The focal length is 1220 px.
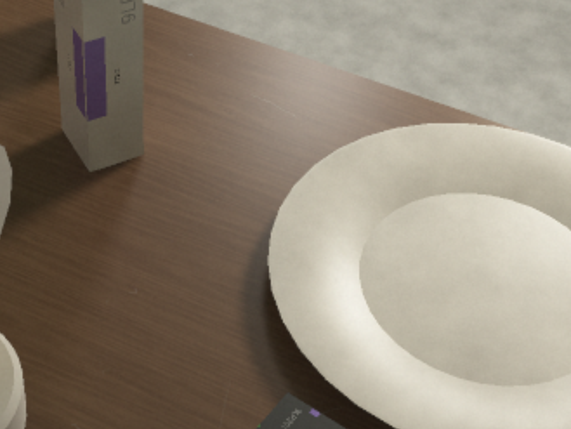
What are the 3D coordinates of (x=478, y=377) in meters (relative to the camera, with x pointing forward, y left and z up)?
(0.681, -0.105, -0.089)

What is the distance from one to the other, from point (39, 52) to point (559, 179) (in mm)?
366

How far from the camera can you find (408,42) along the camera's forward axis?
2.348 meters

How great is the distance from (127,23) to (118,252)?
0.449ft

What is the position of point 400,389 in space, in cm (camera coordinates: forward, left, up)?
(66.1, -6.1, -9.4)

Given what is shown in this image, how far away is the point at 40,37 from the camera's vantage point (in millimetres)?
865

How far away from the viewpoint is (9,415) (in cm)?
60.3

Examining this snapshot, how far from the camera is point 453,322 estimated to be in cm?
70.7

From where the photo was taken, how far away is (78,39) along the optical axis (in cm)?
70.2

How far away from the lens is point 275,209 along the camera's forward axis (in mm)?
763

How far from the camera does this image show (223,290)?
0.713 metres

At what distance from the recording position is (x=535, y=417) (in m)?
0.657
